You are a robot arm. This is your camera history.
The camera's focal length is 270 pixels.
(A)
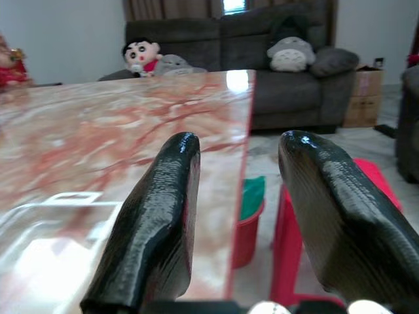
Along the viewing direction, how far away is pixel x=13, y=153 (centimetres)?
41.2 centimetres
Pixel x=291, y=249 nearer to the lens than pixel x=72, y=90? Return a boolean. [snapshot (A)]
True
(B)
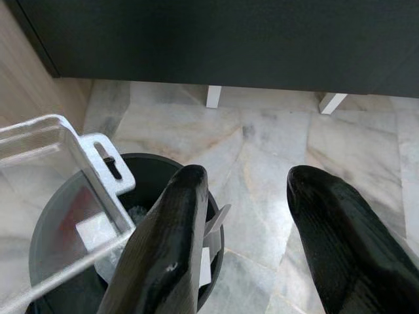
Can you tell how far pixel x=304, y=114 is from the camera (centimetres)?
89.8 centimetres
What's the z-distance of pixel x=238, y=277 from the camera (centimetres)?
68.0 centimetres
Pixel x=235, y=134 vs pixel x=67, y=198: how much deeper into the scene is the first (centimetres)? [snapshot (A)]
10.3 centimetres
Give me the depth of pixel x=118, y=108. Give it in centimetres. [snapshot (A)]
56.3 centimetres
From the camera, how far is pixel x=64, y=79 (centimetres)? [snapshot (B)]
71.9 centimetres
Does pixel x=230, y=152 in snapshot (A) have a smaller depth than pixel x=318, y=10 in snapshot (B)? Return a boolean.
True
